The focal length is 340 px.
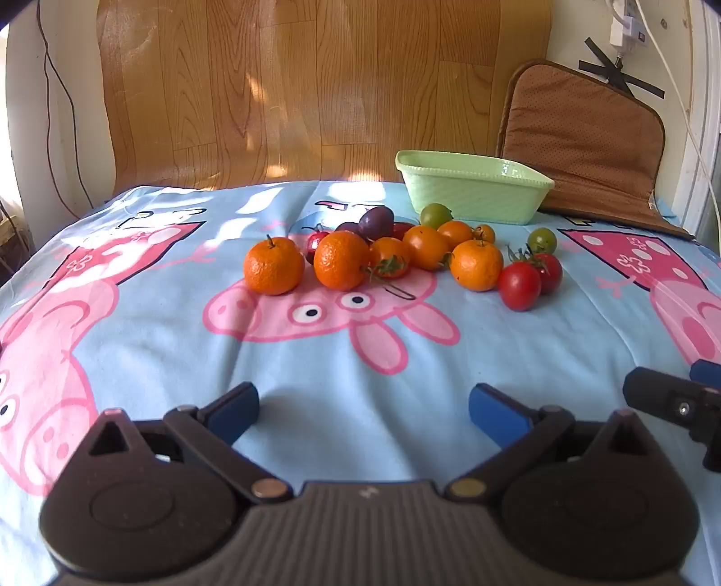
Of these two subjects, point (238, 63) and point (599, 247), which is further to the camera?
point (238, 63)

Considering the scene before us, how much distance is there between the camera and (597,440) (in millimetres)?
65

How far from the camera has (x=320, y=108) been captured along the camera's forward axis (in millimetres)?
442

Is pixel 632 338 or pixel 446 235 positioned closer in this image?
pixel 632 338

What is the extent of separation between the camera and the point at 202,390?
0.149 meters

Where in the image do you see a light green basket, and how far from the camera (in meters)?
(473,187), 0.303 meters

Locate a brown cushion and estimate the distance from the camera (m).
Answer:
(586, 144), 0.435 m

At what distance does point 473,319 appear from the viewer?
0.647ft

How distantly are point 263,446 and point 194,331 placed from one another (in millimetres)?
94

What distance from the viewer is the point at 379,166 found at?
49.8cm

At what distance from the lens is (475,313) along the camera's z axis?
202 mm

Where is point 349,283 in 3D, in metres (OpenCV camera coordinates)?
(-0.012, -0.016, 0.213)

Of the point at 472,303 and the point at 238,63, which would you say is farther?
the point at 238,63

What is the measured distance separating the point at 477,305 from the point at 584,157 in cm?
47.2

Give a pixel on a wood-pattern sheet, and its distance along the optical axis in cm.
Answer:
[316,90], 42.1 cm

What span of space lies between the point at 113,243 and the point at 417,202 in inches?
14.04

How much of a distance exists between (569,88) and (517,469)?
585 millimetres

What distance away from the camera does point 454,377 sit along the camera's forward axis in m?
0.161

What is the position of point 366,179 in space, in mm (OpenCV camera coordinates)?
(-3, -205, 502)

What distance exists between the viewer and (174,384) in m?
0.151
